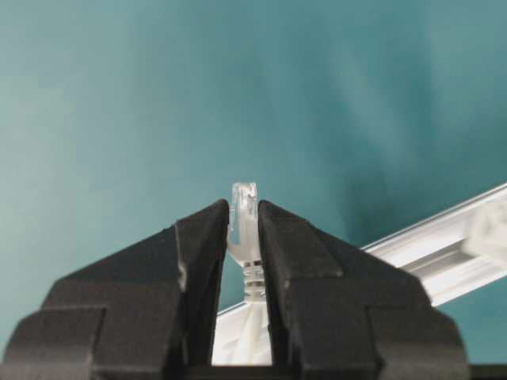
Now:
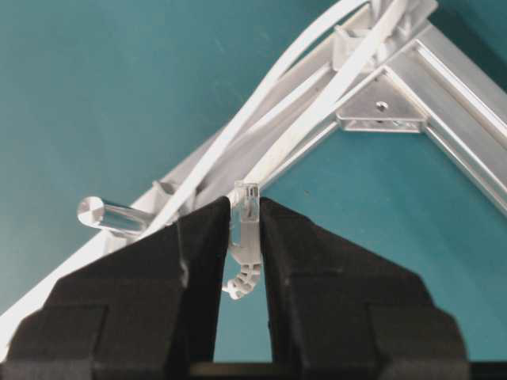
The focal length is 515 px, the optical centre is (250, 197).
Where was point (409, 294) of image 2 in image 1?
on the gripper
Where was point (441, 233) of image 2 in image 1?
out of view
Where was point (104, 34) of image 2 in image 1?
out of view
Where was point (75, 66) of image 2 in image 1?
out of view
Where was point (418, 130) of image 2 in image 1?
out of view
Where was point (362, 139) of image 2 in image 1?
out of view
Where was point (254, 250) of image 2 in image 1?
moved
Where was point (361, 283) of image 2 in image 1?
on the gripper
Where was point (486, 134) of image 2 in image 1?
out of view
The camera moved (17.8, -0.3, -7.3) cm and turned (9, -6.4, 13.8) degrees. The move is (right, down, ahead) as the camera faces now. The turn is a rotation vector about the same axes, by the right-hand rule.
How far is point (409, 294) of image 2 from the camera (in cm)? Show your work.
In image 1: it moves with the camera, so can't triangulate
Estimated depth ≈ 8.0 cm
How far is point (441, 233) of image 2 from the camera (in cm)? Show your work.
In image 1: out of view, so can't triangulate
Estimated depth ≈ 24.3 cm
